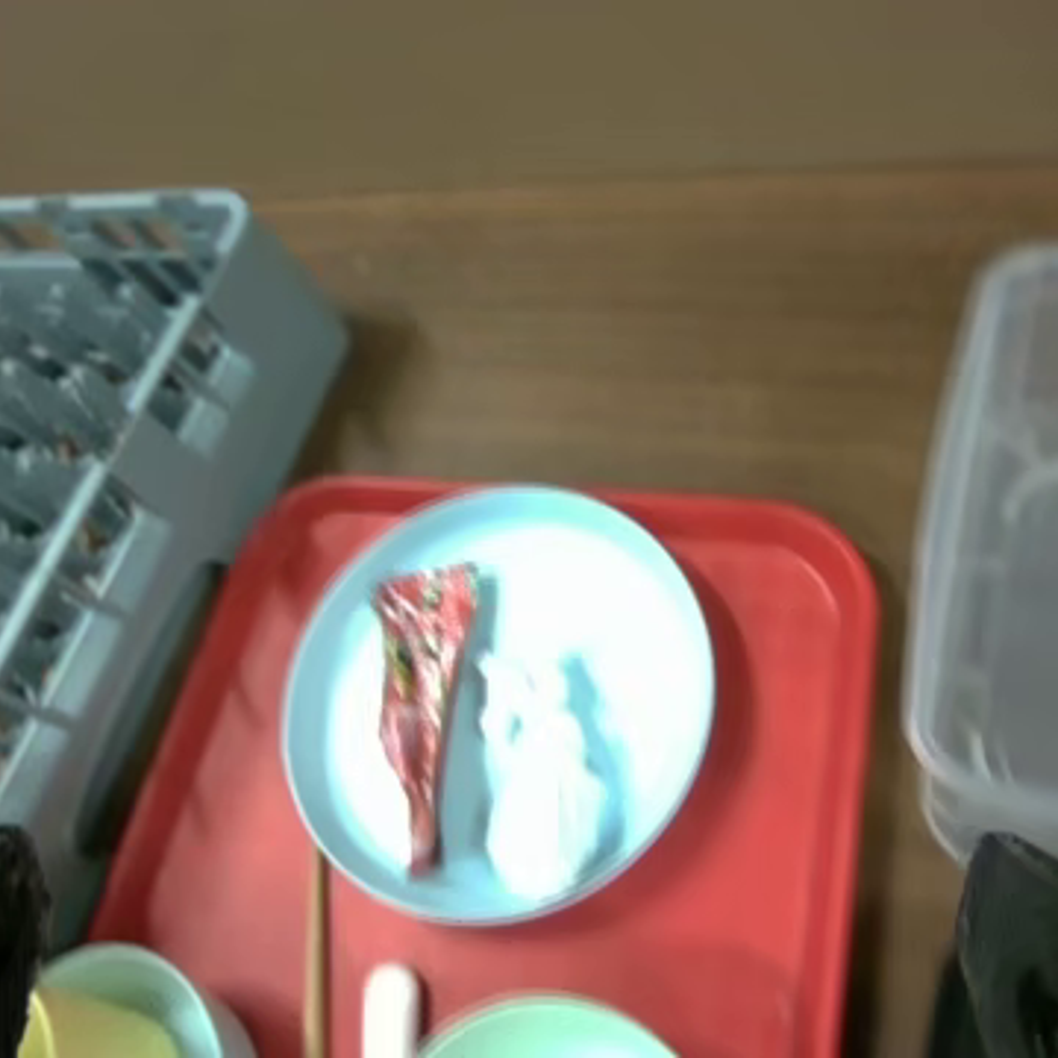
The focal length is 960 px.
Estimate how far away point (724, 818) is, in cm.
35.5
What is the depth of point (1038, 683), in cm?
34.0
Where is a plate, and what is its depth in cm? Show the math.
Location: (586, 601)
Opposite edges: (499, 489), (499, 921)
Size in pixels = 921 - 489 = 432 px
Real size ~ 18.0 cm
Depth = focal length * real size / size in pixels = 960 * 18.0 / 432 = 40.0 cm
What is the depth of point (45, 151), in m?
0.673
